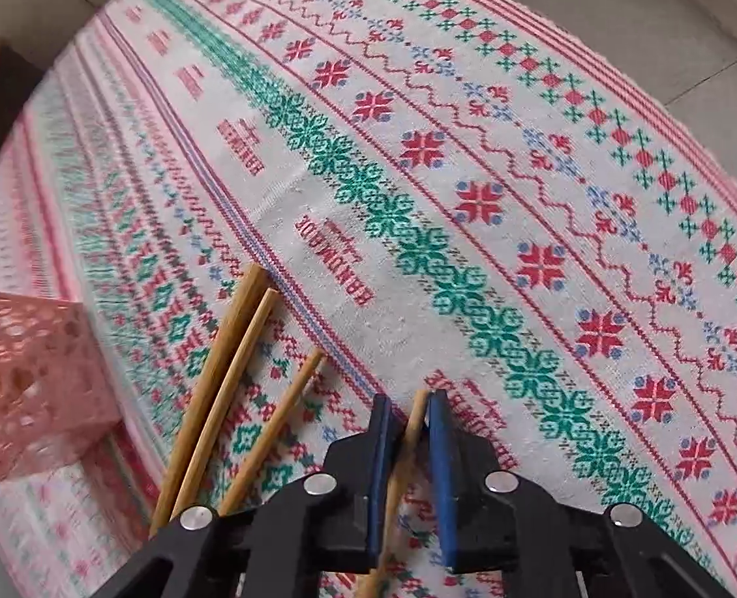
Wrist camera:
the surface at (571, 302) depth (centimetres)	10
lens-to-surface at (109, 185) distance (centimetres)	17
depth at the surface at (225, 266) (centimetres)	14
the surface at (654, 203) or the surface at (192, 212) in front	surface at (654, 203)
camera-to-surface at (612, 1) distance (centimetres)	36
range the surface at (571, 302) to the surface at (654, 203) (centimetres)	4
